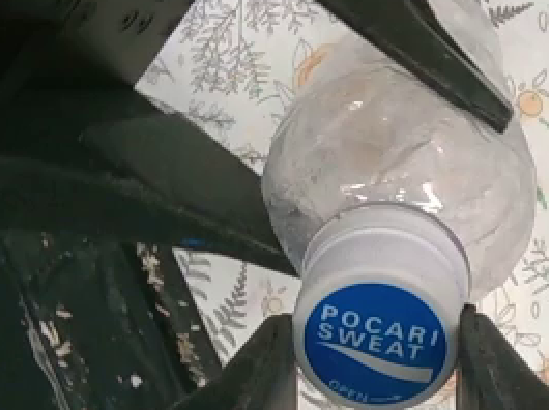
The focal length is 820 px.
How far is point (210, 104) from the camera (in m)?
0.424
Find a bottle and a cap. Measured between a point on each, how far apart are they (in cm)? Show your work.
Bottle: pixel (398, 201), depth ≈ 16.0 cm
Cap: pixel (384, 288), depth ≈ 13.4 cm
Gap across the image ≈ 1.5 cm
Depth gap = 16.0 − 13.4 = 2.6 cm
Straight-line distance = √(gap across the image² + depth gap²) = √(1.5² + 2.6²) = 3.0 cm
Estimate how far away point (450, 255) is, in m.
0.147
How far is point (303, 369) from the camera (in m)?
0.116
